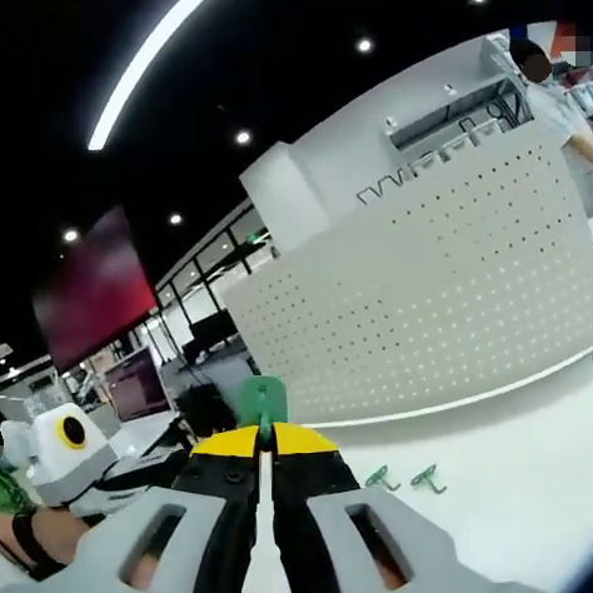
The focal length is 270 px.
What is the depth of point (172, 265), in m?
5.26
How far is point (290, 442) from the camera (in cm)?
9.1
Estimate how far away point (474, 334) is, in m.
0.31
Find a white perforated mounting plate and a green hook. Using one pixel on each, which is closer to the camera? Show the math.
White perforated mounting plate: at (429, 300), depth ≈ 34.2 cm
Green hook: at (264, 400), depth ≈ 12.9 cm
Compare the depths: 12.9 < 34.2
Closer: green hook
